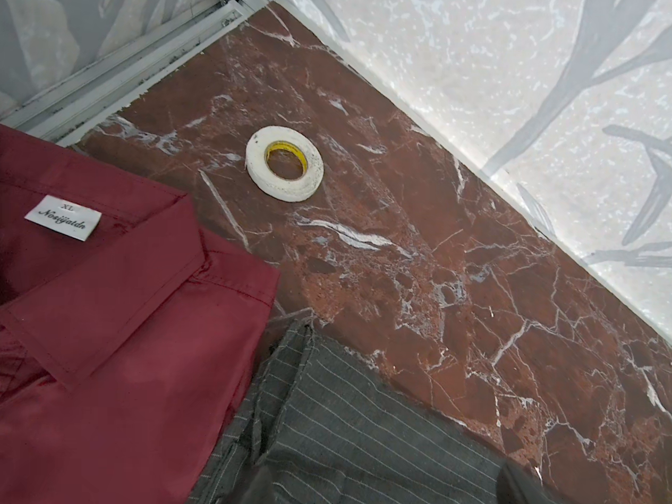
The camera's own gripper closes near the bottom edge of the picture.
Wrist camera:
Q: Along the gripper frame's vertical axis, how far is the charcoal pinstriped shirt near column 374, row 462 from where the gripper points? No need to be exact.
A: It's 16 cm down.
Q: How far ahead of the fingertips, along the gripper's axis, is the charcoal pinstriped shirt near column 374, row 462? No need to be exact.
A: 13 cm from the fingertips.
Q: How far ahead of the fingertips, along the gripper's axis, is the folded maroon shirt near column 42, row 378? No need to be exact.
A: 10 cm from the fingertips.
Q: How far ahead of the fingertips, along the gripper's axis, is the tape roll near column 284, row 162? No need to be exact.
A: 31 cm from the fingertips.
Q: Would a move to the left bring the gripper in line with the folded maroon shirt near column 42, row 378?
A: Yes
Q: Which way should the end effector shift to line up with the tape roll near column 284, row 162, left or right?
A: For the tape roll near column 284, row 162, it's left.
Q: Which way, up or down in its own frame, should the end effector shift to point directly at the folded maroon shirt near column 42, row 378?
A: It's down.
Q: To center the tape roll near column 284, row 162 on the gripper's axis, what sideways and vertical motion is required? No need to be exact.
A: Move the gripper 10 cm left and 3 cm up.
